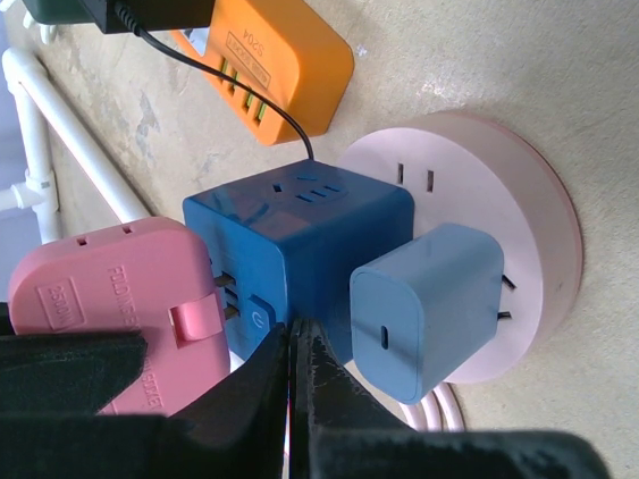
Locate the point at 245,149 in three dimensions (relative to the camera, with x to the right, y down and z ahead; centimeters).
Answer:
(-4.4, -5.4, 29.3)

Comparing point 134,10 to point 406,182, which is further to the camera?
point 134,10

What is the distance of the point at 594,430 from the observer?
0.18 meters

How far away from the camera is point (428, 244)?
147 mm

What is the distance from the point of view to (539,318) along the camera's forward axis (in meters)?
0.15

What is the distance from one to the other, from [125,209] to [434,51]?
32.6 centimetres

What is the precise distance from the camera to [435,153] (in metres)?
0.16

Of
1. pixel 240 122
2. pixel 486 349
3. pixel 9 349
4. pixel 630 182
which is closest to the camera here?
pixel 9 349

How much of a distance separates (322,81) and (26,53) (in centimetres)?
47.4

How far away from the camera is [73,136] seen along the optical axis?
46.7cm

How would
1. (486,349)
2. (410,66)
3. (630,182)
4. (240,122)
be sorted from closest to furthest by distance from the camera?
(630,182)
(486,349)
(410,66)
(240,122)

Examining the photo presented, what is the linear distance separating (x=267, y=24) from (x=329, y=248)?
10.5 cm

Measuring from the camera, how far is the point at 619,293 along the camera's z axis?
156 mm

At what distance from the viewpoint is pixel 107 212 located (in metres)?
0.54

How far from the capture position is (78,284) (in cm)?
13.5

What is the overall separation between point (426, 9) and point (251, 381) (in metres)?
0.15

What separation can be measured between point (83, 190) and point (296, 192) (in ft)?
1.62

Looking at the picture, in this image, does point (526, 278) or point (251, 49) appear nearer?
point (526, 278)

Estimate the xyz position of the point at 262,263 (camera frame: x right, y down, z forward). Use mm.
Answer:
(-17, 7, 145)

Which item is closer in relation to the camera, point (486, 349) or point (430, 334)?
point (430, 334)

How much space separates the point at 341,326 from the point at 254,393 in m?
0.07

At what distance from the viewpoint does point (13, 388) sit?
12.5 cm

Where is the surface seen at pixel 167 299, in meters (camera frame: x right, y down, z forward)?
(-0.046, 0.018, 0.148)
